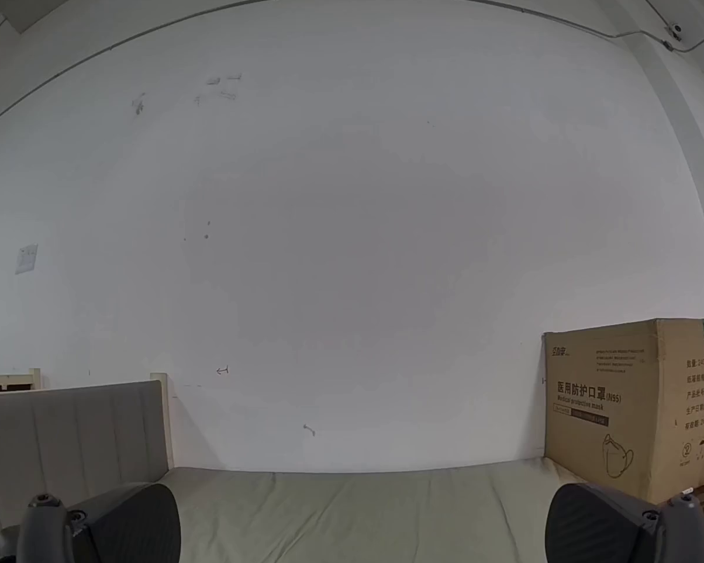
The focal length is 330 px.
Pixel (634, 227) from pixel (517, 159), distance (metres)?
~0.70 m
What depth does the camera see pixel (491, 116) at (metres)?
About 1.40 m from the camera.
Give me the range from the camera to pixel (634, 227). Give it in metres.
Pixel (634, 227) sits about 1.26 m away.
